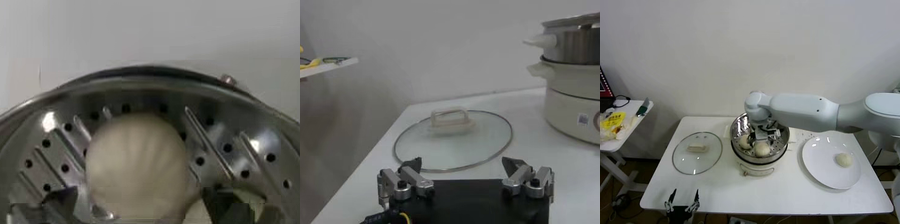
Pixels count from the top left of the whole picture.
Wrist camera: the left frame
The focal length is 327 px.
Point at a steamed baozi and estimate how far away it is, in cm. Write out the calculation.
Position in the image: (136, 169)
Edges: (88, 178), (187, 159)
Size in the image = sqrt((187 - 88)**2 + (178 - 159)**2) = 101 px
Physical size ~ 7.6 cm
Distance from the camera = focal length * physical size / size in the image = 327 * 7.6 / 101 = 24.6 cm
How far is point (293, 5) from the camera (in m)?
0.356
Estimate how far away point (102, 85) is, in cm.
18.0
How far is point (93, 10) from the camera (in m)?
0.375
